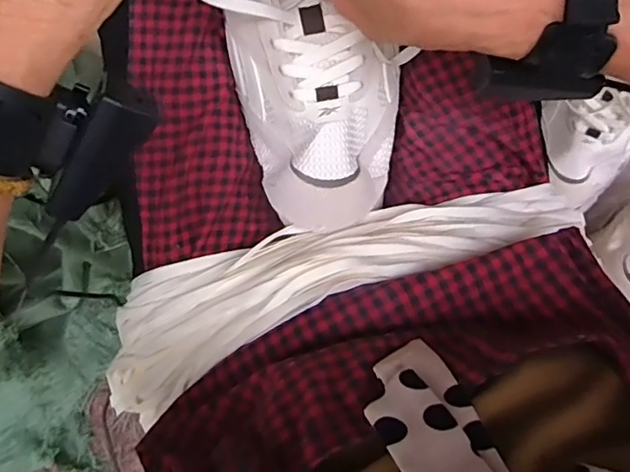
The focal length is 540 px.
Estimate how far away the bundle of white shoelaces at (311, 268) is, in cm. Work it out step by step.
Endpoints: (110, 388), (548, 183)
Physical size ≈ 34.8 cm
Size in pixels = √((548 - 110)² + (388 - 183)²) = 484 px
Depth = focal length · physical size / size in pixels = 540 · 34.8 / 484 = 38.8 cm
